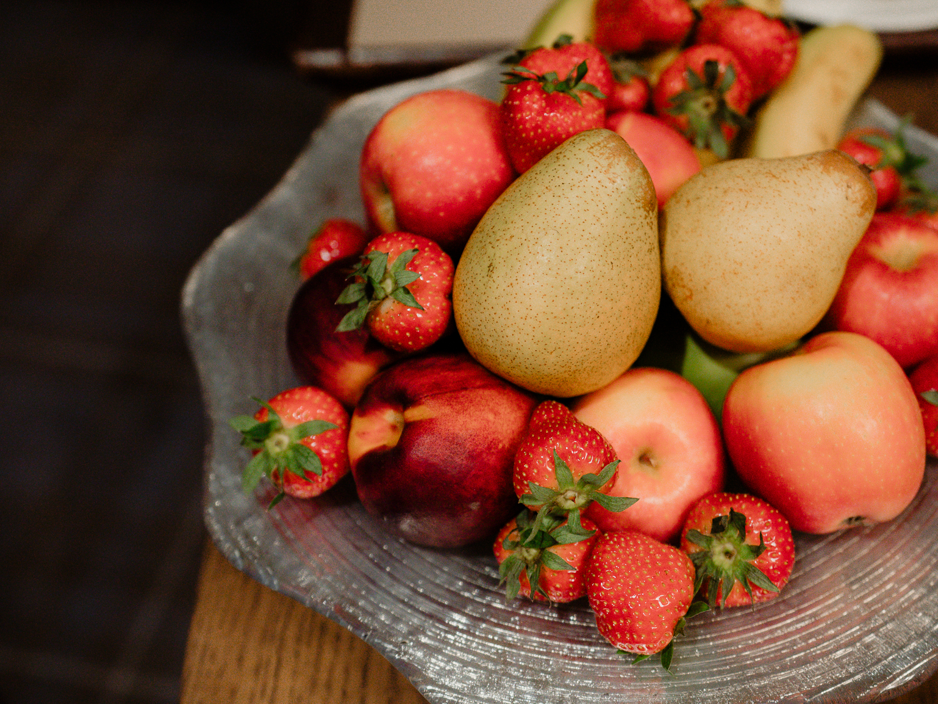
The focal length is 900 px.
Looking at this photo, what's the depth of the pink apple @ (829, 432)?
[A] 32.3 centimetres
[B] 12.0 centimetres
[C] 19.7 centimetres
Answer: [A] 32.3 centimetres
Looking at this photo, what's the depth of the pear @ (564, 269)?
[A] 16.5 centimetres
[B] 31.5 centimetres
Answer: [B] 31.5 centimetres
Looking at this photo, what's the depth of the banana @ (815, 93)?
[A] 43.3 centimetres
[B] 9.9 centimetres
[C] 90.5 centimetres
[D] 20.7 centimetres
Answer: [A] 43.3 centimetres
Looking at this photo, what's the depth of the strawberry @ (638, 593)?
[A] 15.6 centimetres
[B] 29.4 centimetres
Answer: [B] 29.4 centimetres
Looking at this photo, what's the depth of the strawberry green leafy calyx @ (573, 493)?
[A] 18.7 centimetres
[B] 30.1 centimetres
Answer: [B] 30.1 centimetres
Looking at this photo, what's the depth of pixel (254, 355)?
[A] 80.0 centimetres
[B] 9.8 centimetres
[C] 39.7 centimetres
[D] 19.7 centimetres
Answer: [C] 39.7 centimetres
